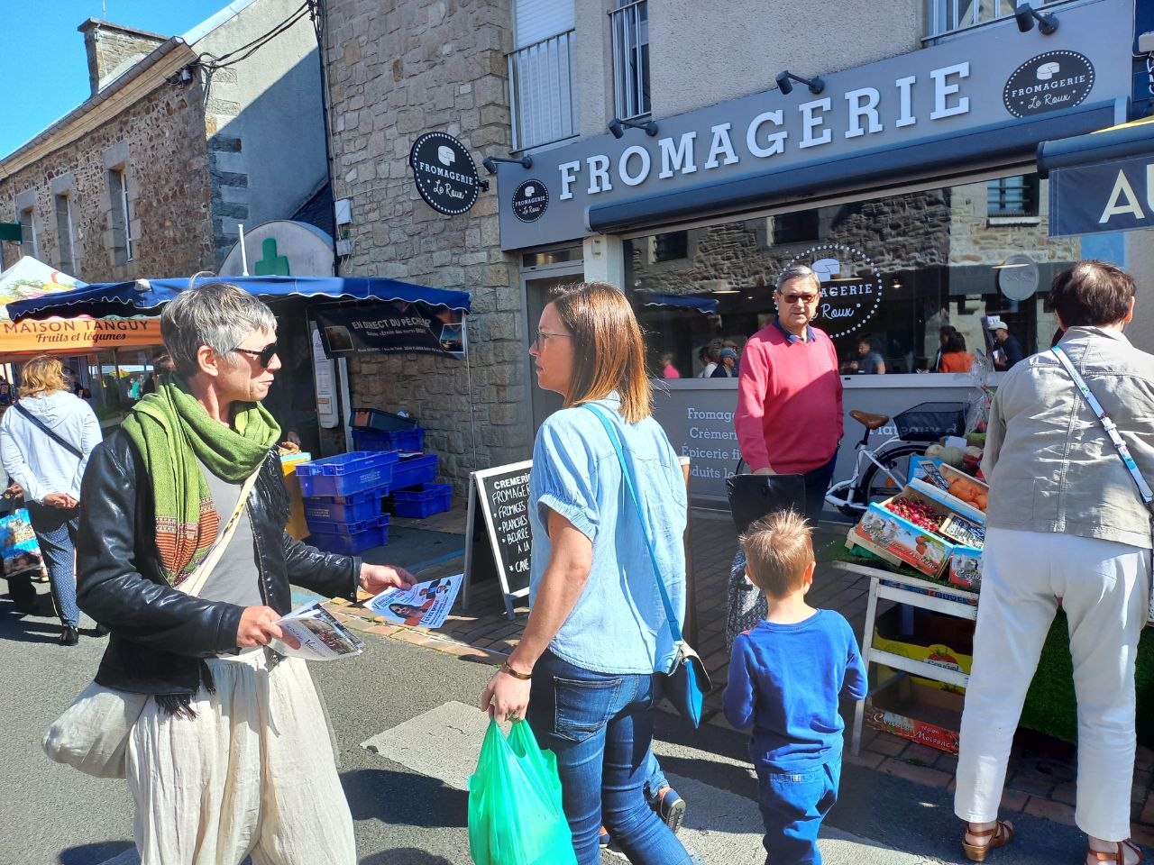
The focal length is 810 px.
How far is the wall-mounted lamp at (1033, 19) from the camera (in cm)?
530.5
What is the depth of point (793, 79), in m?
6.422
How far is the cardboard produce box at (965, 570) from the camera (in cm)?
302.5
